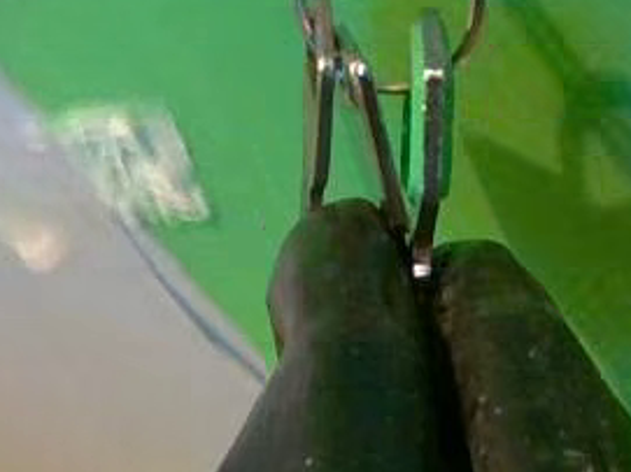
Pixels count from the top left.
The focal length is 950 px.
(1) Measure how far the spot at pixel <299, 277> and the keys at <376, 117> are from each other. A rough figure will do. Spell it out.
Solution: twenty-seven millimetres
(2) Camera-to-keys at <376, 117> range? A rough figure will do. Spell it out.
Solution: one hundred eight millimetres
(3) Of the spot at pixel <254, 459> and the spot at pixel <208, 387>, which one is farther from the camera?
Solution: the spot at pixel <208, 387>
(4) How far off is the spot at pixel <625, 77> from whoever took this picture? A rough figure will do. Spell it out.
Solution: one hundred nine millimetres
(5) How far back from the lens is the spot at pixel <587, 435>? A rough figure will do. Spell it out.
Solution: sixty-four millimetres
